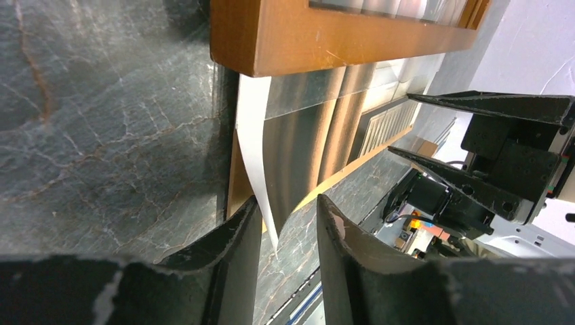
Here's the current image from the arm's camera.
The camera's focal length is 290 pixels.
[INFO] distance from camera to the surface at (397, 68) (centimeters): 23.5
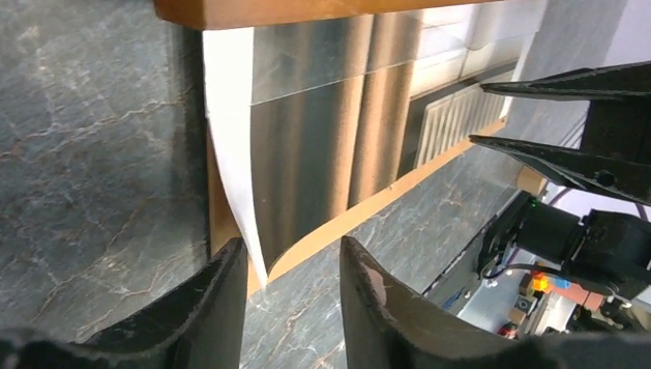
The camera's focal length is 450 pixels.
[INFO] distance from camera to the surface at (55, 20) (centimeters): 9.3
